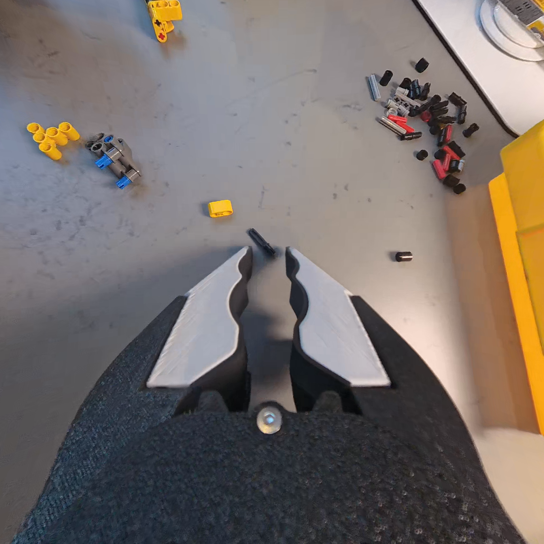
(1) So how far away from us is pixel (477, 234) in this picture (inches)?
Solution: ~7.1 in
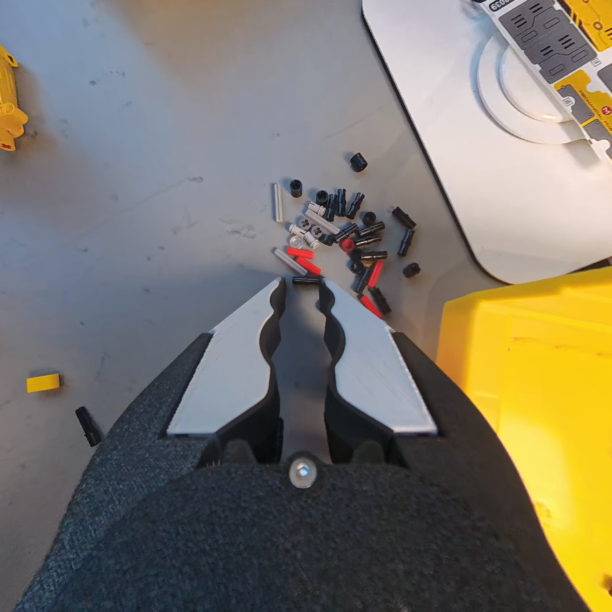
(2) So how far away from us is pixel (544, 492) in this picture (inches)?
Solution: ~5.4 in
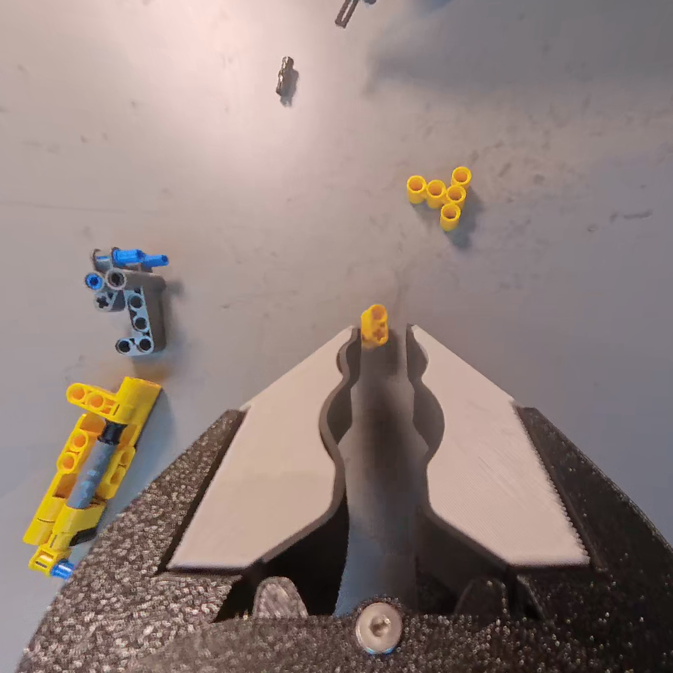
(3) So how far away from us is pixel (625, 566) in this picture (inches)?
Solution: ~2.1 in
